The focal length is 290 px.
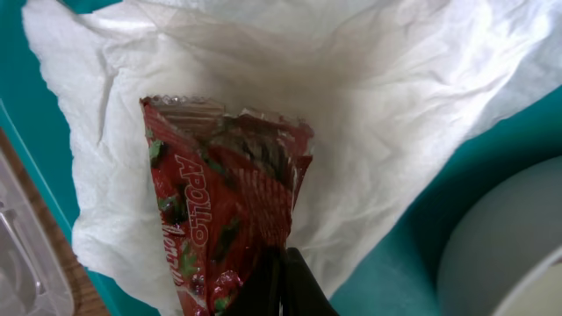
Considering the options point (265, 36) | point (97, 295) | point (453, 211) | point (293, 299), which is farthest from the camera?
point (97, 295)

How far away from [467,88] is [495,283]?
0.05 m

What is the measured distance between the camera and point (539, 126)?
96 mm

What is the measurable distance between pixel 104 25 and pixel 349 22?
69 millimetres

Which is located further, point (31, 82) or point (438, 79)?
point (31, 82)

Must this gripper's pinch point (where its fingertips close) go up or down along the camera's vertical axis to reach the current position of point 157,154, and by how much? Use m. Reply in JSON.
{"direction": "up", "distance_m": 0.035}

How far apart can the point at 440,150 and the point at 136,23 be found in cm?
9.4

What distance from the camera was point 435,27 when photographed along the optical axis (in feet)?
0.24

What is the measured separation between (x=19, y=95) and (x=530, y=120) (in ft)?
0.61

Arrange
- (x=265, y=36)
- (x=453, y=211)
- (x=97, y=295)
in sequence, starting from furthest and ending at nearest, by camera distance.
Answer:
(x=97, y=295), (x=453, y=211), (x=265, y=36)

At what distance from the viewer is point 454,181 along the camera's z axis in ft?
0.34

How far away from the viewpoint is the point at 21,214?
13.3 centimetres

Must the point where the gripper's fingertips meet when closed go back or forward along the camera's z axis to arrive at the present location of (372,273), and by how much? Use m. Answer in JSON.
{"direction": "forward", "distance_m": 0.026}

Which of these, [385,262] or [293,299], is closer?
[293,299]

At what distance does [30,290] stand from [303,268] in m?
0.16

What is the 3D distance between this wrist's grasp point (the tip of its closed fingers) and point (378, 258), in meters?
0.05

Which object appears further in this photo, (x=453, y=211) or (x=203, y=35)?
(x=453, y=211)

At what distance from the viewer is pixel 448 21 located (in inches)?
2.86

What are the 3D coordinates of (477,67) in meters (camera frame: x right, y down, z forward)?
(0.052, -0.024, 0.075)

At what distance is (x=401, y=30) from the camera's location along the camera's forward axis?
7.6 cm

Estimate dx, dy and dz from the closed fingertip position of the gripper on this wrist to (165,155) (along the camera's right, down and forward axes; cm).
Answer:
(-3.1, -3.5, -1.8)

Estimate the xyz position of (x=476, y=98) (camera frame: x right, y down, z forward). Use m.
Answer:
(0.053, -0.016, 0.077)

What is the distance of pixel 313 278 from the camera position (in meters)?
0.07

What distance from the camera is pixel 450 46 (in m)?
0.07

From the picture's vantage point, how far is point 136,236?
102 mm

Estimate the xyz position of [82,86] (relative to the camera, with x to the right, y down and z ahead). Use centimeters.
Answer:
(-6.1, -2.2, 8.6)

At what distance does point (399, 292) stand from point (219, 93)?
0.11 m
